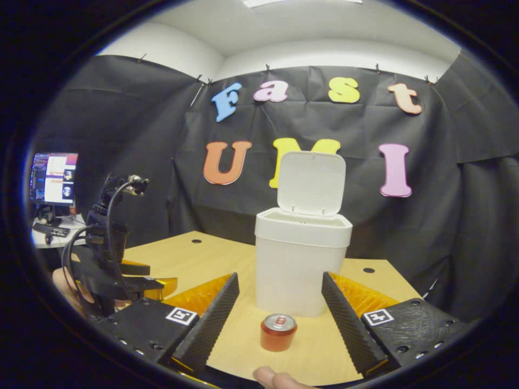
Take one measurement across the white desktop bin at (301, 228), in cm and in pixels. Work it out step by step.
True size: about 19.3 cm
Edges: (255, 229), (350, 238)
Apparent size = sqrt((350 - 255)^2 + (238 - 229)^2) = 95 px
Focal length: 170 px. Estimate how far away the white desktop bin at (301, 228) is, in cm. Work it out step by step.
Distance from the camera = focal length * true size / apparent size = 170 * 19.3 / 95 = 34.5 cm
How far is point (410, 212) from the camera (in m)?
0.69
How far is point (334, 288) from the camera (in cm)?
11.1
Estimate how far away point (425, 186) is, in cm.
65.9
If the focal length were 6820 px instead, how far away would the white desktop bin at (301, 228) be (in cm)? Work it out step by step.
Distance from the camera = focal length * true size / apparent size = 6820 * 19.3 / 95 = 1385.5 cm
